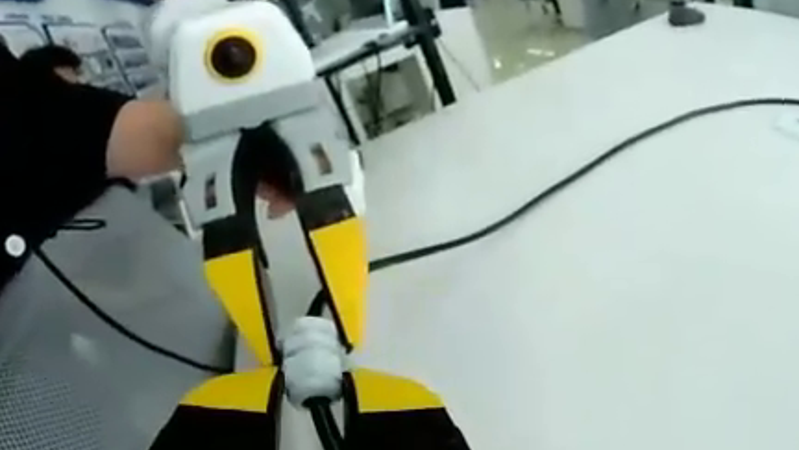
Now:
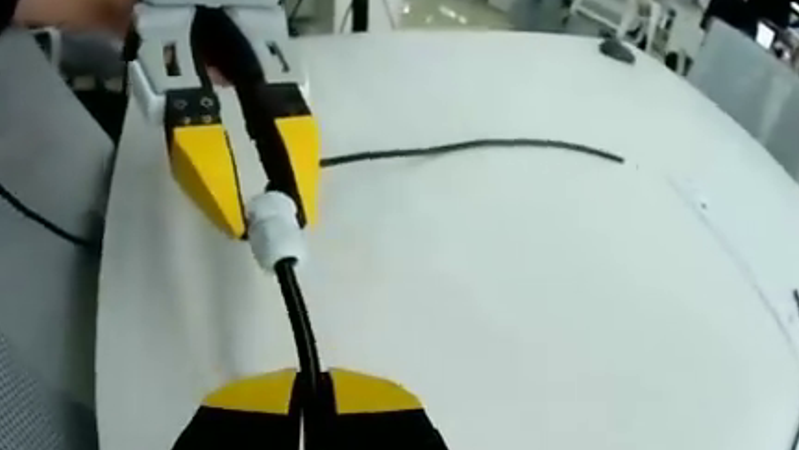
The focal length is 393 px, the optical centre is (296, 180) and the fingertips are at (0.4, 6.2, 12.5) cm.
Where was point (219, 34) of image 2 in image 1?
[267, 151]
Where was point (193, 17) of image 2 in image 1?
[237, 143]
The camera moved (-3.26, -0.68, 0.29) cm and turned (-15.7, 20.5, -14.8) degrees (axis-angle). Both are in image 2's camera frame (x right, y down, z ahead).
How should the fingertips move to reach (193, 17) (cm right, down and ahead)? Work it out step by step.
Same point in image 1: (237, 143)
Lens distortion: too large to triangulate
Estimated depth ≈ 19.0 cm
Right of the camera ≈ -5.5 cm
Down from the camera ≈ -8.6 cm
Offset = (right, down, depth) - fingertips = (-5.5, -8.6, 19.0) - (0.4, 6.2, 12.5) = (-5.9, -14.8, 6.5) cm
If I closed now, would that point be between the fingertips? no
